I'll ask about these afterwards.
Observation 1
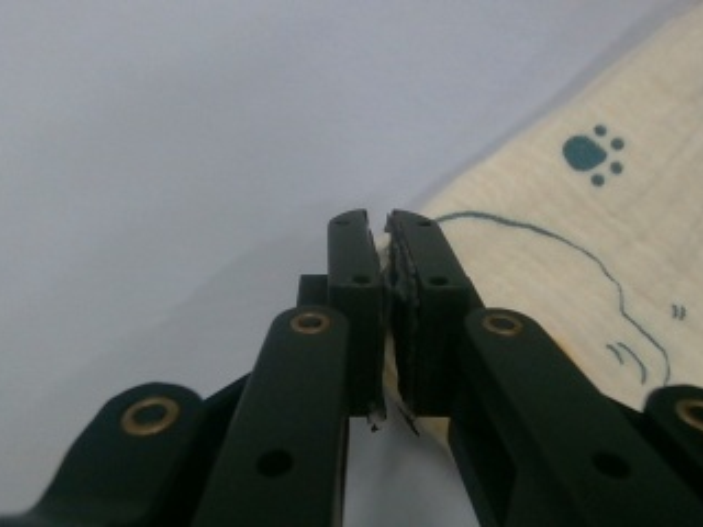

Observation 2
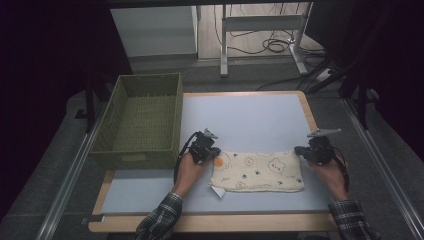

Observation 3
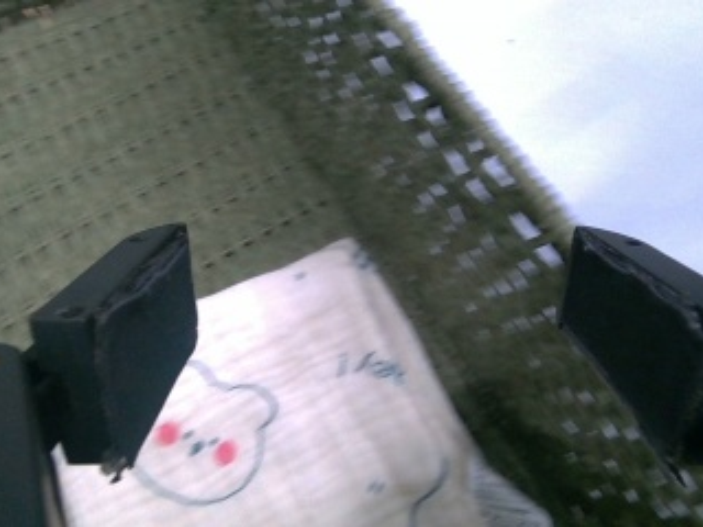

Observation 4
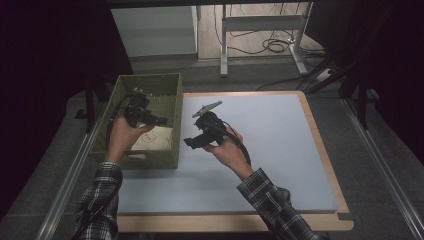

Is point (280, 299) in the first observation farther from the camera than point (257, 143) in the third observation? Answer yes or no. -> No.
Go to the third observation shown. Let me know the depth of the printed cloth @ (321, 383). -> Approximately 19.6 centimetres.
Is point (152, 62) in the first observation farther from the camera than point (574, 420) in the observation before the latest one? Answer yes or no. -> No.
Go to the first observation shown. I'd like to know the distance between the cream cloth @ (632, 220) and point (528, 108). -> Approximately 4.3 centimetres.
